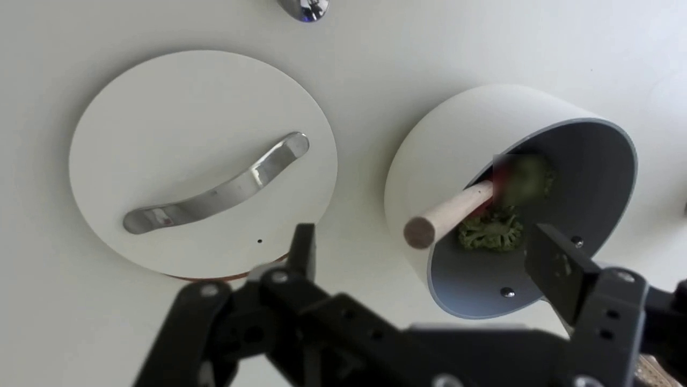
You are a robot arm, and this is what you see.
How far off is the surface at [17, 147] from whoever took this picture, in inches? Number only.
10.9
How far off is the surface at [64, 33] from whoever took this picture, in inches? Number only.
9.9
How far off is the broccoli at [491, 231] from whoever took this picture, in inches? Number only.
16.9
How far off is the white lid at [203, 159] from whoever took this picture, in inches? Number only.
12.4
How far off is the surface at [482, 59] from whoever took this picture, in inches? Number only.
14.4
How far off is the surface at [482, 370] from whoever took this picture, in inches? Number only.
3.3
